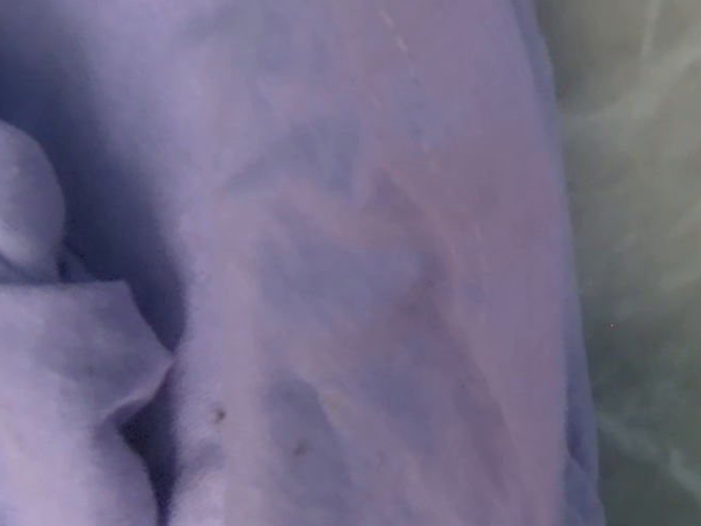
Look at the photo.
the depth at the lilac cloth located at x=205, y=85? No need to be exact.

I'd say 4 inches.

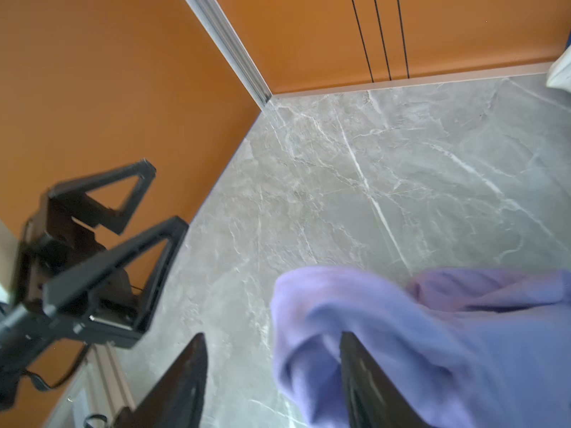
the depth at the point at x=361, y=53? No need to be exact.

I'd say 19 inches.

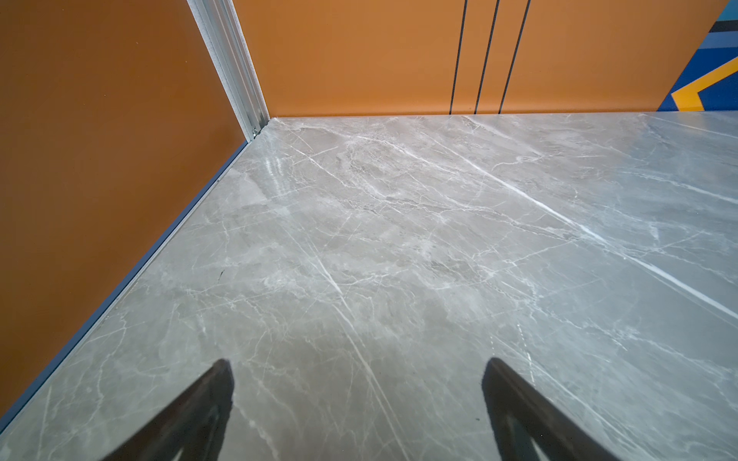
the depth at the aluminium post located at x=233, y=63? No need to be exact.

I'd say 16 inches.

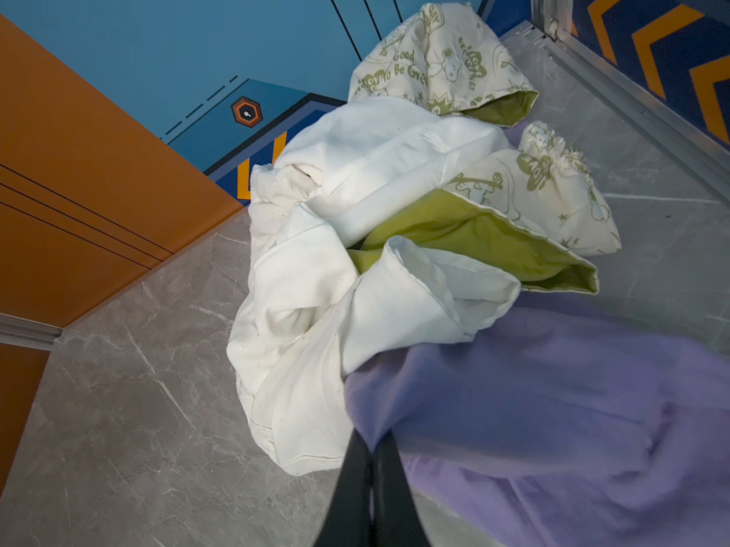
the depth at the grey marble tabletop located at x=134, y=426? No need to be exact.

I'd say 19 inches.

